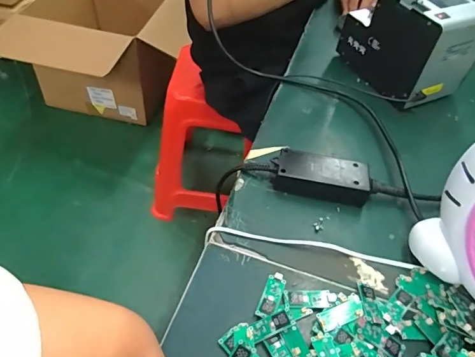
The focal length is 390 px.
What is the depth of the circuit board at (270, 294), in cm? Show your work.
Edges: (279, 272), (262, 317)
Actual size ≈ 4.9 cm
Size in the image = √((279 − 262)² + (317 − 272)²) = 48 px
Depth = focal length × actual size / size in the image = 390 × 4.9 / 48 = 39.8 cm
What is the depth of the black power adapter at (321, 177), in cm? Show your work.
Edges: (277, 168), (371, 186)
Actual size ≈ 12.2 cm
Size in the image = √((371 − 277)² + (186 − 168)²) = 96 px
Depth = focal length × actual size / size in the image = 390 × 12.2 / 96 = 49.6 cm
